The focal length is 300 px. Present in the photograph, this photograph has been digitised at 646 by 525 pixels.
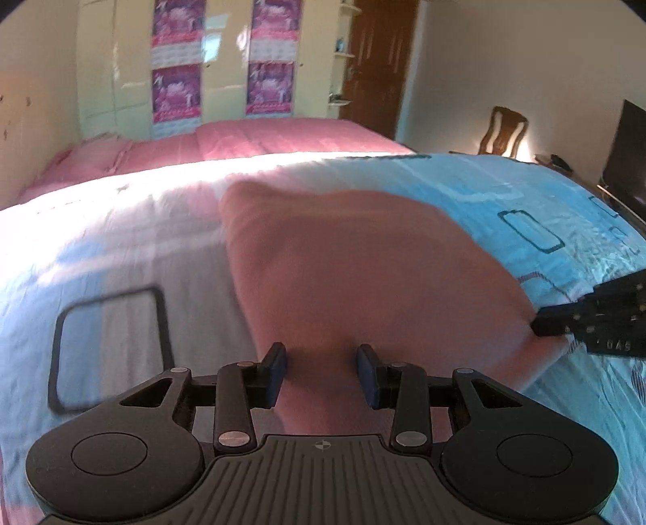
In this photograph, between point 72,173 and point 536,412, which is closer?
point 536,412

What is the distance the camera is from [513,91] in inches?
74.78

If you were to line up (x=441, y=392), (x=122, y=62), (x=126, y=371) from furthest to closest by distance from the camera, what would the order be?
(x=122, y=62), (x=126, y=371), (x=441, y=392)

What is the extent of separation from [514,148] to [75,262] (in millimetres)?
2978

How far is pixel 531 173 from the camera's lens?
0.678m

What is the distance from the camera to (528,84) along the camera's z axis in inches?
68.56

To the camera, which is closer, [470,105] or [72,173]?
[72,173]

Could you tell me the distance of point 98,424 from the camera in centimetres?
5.5

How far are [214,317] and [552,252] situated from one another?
465 millimetres

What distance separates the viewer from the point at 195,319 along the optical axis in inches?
8.59

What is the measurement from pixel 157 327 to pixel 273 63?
2.541 meters

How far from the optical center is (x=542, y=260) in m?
0.345

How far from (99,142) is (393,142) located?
182.5 cm

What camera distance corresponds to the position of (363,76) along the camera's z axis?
2587mm

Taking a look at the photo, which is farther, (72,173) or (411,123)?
(411,123)

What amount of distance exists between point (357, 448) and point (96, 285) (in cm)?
27.4

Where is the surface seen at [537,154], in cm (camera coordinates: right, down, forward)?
(182.5, -110.8, 193.1)

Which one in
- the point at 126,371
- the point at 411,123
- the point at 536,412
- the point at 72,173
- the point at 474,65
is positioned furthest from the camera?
the point at 411,123

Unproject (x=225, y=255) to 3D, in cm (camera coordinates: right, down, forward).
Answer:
(-9.2, -2.7, 27.6)

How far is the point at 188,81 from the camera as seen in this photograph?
1737 millimetres

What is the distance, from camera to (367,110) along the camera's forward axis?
2887mm

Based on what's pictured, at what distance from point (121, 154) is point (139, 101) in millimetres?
835

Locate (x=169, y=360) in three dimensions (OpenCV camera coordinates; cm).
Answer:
(-10.8, 5.3, 18.9)
